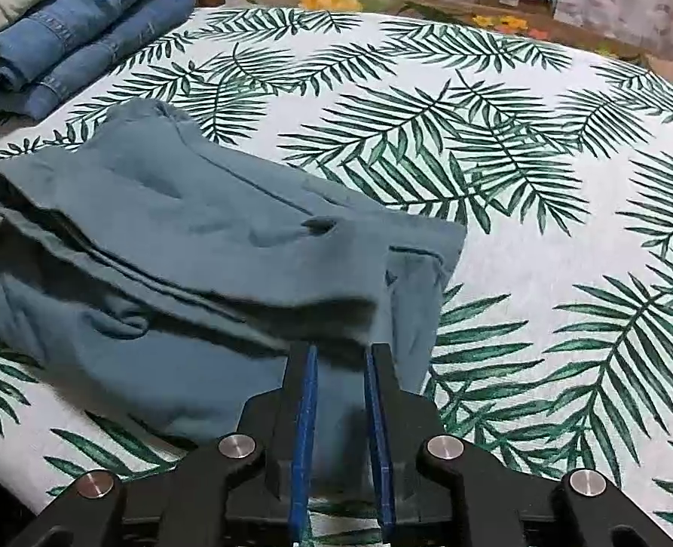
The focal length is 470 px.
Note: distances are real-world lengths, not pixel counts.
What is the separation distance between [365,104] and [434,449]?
0.260 metres

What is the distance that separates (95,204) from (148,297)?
0.054 metres

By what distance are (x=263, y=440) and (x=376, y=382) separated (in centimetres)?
3.2

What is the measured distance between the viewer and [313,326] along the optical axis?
15.4 centimetres

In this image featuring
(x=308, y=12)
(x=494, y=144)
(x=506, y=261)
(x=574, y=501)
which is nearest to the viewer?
(x=574, y=501)

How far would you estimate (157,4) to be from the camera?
0.401 m

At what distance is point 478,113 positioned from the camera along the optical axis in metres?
0.286

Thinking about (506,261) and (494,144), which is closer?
(506,261)

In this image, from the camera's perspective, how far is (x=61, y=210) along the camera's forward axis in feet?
0.547

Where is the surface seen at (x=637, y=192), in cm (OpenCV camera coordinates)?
(17.5, -4.5, 23.2)

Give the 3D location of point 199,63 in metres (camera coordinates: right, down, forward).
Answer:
(-0.117, -0.176, 0.362)

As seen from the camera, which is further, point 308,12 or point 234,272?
point 308,12

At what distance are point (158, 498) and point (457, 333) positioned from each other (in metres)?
0.135

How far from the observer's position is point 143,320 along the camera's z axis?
16.2cm

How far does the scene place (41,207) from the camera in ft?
0.539

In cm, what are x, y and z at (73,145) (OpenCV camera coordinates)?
(-18.7, -8.8, 28.9)

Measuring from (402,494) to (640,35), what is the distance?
211.0 centimetres

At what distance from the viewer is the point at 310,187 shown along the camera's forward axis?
0.215 m

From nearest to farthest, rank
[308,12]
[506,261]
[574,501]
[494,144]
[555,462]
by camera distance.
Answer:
[574,501] → [555,462] → [506,261] → [494,144] → [308,12]

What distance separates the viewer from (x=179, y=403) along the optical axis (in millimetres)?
146

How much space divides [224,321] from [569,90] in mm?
310

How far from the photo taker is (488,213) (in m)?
0.224

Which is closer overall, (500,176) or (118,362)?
(118,362)
